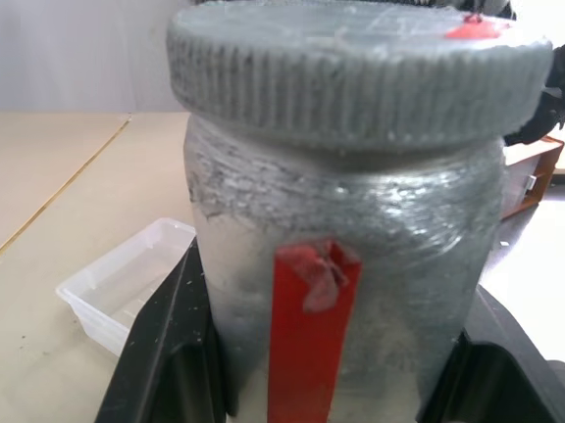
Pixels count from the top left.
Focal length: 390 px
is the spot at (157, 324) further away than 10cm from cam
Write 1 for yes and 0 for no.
0

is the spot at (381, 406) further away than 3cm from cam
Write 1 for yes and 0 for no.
1

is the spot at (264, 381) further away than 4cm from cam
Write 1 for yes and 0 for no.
1

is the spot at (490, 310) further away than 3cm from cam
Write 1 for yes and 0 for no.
1

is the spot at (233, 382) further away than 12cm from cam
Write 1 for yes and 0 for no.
0

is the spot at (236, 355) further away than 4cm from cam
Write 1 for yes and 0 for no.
1

